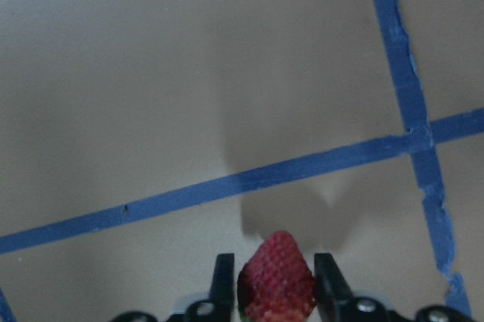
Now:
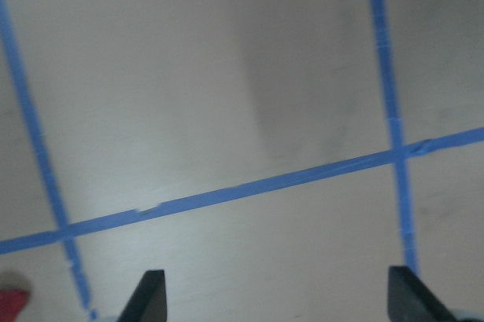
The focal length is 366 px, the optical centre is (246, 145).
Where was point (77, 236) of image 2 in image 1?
[437, 145]
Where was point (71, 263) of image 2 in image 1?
[419, 194]
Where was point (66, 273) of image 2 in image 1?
[408, 213]
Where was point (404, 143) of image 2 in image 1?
out of view
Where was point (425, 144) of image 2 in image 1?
out of view
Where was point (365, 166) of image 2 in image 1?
out of view
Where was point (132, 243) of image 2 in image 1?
out of view
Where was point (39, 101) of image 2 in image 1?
out of view
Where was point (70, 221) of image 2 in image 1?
[426, 118]
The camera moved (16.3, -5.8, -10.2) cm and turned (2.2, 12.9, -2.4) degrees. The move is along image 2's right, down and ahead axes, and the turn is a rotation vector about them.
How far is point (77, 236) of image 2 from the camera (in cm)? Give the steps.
In image 1: (437, 145)
Lens distortion: small
Without the rotation = (437, 145) rotated by (-2.2, -12.9, 2.4) degrees = (341, 164)
Shift in x = 341 − 77 = 264 px
Pixels from centre = 341 − 246 = 95 px
Depth = (focal length × move right − pixels from centre × move ahead) ÷ shift = (366 × 16.3 − 95 × (-10.2)) ÷ 264 = (5965.8 − (-969)) ÷ 264 = 6934.8 ÷ 264 = 26.3 cm
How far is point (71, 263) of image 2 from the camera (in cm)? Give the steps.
In image 1: (419, 194)
Lens distortion: small
Without the rotation = (419, 194) rotated by (-2.2, -12.9, 2.4) degrees = (325, 209)
Shift in x = 325 − 71 = 254 px
Pixels from centre = 325 − 246 = 79 px
Depth = (focal length × move right − pixels from centre × move ahead) ÷ shift = (366 × 16.3 − 79 × (-10.2)) ÷ 254 = (5965.8 − (-805.8)) ÷ 254 = 6771.6 ÷ 254 = 26.7 cm
